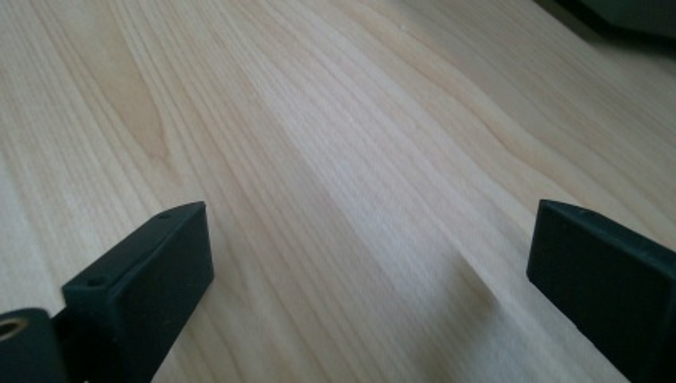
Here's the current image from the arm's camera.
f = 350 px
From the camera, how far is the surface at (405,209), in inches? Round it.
5
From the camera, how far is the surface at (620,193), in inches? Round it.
6
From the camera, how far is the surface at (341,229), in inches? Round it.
5
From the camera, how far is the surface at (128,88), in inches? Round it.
6
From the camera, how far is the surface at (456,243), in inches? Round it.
5
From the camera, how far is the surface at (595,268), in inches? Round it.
3
